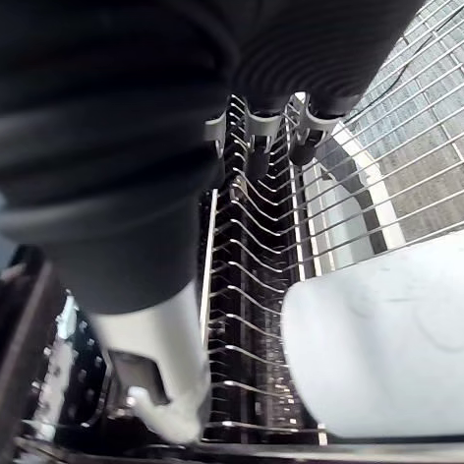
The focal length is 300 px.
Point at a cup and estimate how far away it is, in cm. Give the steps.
Position in the image: (394, 326)
Edge pixels: (405, 248), (412, 436)
Span in pixels = sqrt((412 - 405)^2 + (436 - 248)^2) = 188 px
Real span: about 7.0 cm
Depth = focal length * real span / span in pixels = 300 * 7.0 / 188 = 11.2 cm
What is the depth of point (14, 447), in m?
0.14
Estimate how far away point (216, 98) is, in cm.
6.1
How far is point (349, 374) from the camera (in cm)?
11.8
